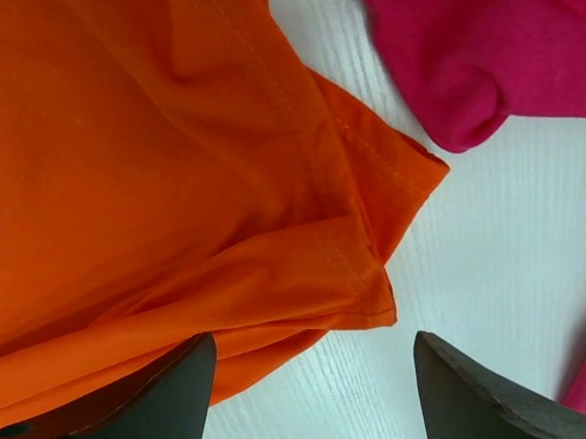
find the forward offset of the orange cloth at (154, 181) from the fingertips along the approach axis 7.3 cm in the pointing direction.
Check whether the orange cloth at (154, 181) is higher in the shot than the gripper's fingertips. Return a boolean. True.
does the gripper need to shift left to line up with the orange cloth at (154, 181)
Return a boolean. True
